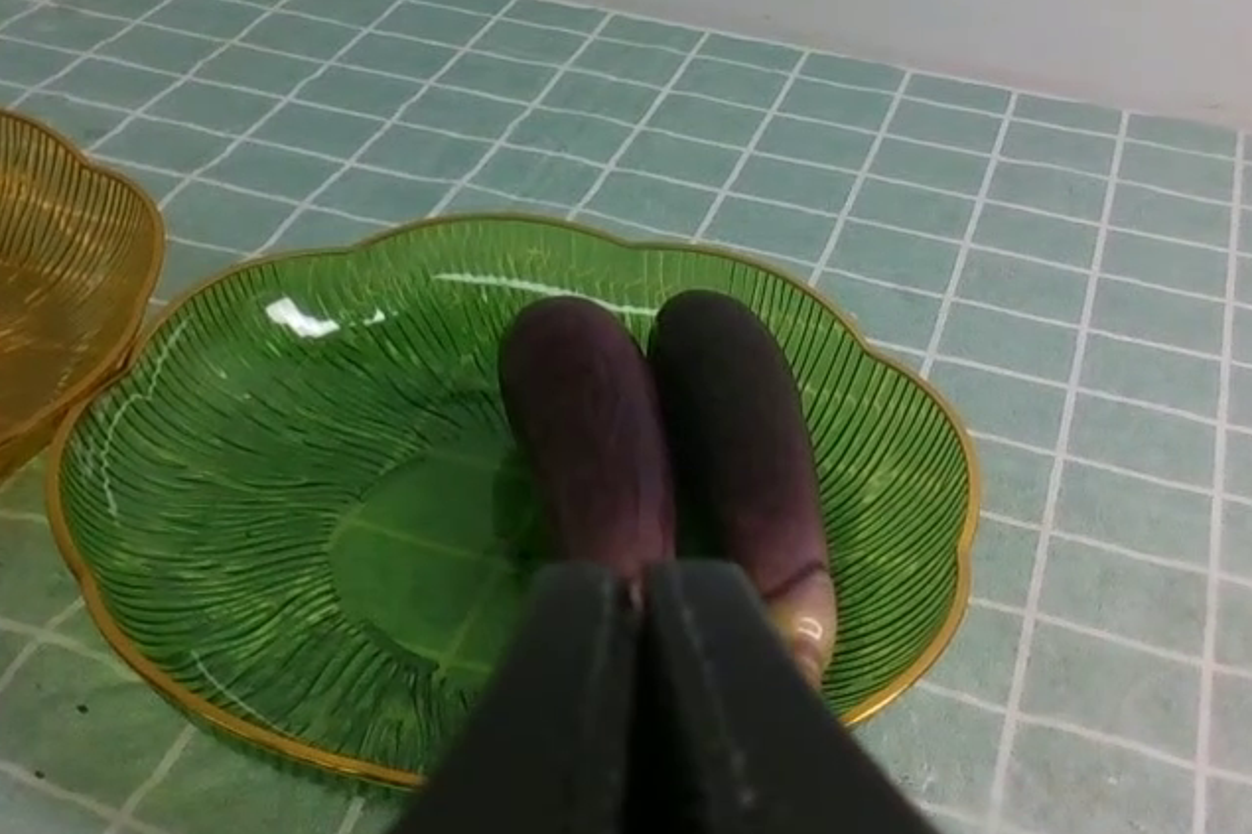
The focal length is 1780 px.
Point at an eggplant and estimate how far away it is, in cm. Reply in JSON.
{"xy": [740, 440], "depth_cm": 50.8}
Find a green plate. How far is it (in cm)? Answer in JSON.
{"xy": [292, 499], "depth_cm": 53.1}
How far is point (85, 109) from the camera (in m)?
0.75
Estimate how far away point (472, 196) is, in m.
0.71
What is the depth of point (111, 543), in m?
0.48
